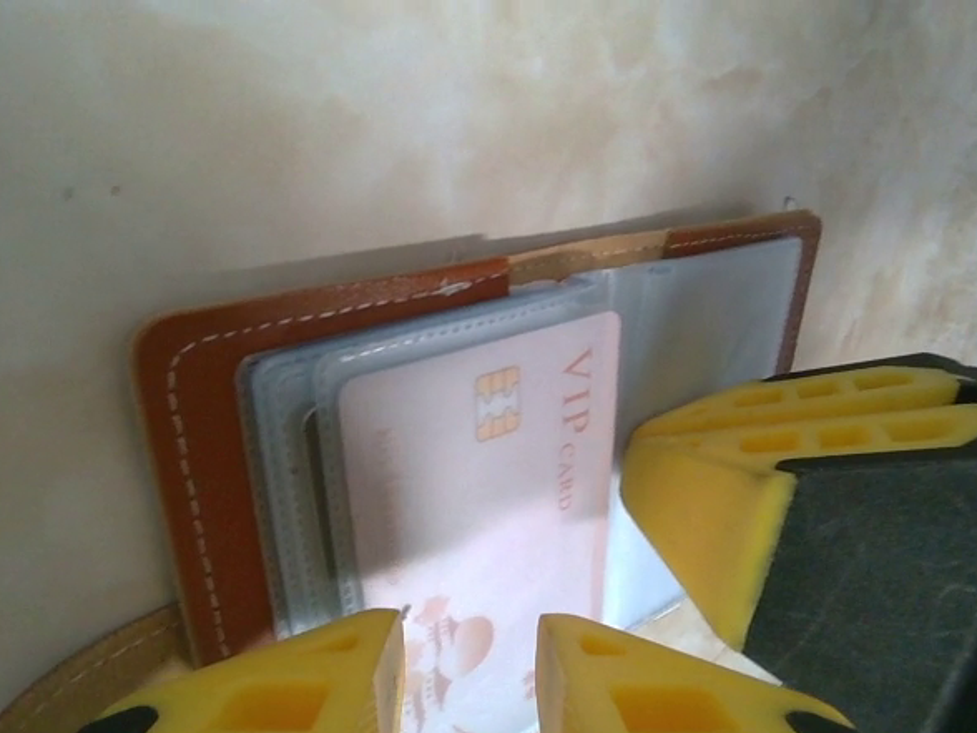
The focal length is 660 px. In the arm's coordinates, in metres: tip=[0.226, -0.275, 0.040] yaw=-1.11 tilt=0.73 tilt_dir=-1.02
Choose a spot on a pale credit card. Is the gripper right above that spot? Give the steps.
Pale credit card: pixel (479, 449)
Spot straight below the gripper: (405, 590)
Error right in the picture ≈ 0.015 m
Error up in the picture ≈ 0.021 m
Picture right, in the arm's axes = (cos(yaw), sin(yaw)) = (cos(-1.11), sin(-1.11)) = (0.445, -0.896)
Picture up, in the arm's axes = (-sin(yaw), cos(yaw)) = (0.896, 0.445)
Move = error right × picture right + error up × picture up = 0.015 × (0.445, -0.896) + 0.021 × (0.896, 0.445) = (0.025, -0.004) m
Target = tip + move = (0.226, -0.275) + (0.025, -0.004) = (0.251, -0.279) m
Length of the move = √(0.025² + (-0.004)²) = 0.025 m
Lined up (within 0.02 m)? 0.025 ≥ 0.02, so no
